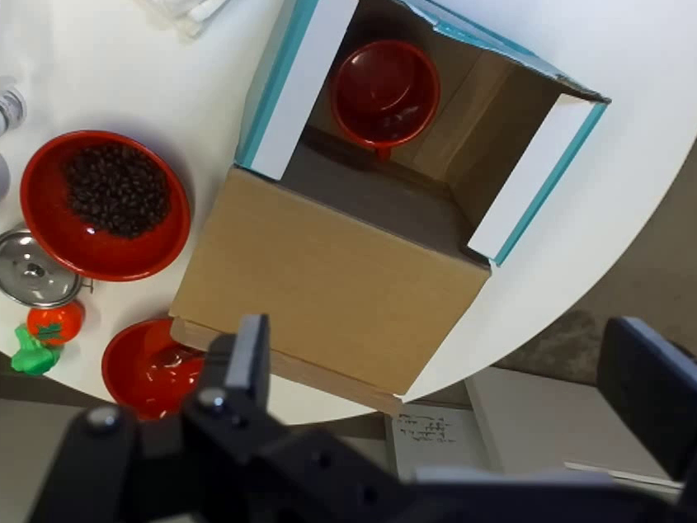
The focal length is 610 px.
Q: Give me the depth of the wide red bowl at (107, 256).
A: 62.9 centimeters
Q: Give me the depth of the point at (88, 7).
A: 54.7 centimeters
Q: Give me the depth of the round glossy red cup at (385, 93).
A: 59.2 centimeters
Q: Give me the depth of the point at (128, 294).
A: 70.9 centimeters
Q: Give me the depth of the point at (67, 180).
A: 60.5 centimeters
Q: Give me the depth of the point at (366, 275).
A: 52.1 centimeters
